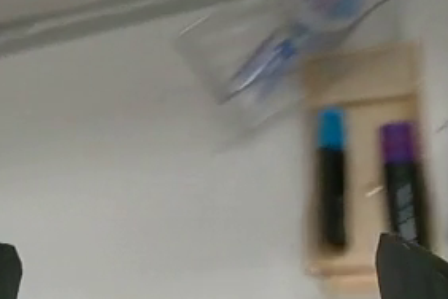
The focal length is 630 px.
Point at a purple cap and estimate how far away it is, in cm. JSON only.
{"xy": [396, 142], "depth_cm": 44.9}
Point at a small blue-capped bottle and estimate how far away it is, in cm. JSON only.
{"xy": [320, 0], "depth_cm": 45.6}
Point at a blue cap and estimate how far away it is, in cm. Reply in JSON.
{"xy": [331, 129], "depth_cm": 46.0}
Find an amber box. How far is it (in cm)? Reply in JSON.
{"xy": [363, 247], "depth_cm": 44.5}
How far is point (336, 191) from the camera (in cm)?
44.1
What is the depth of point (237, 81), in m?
0.533
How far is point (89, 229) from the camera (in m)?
0.520
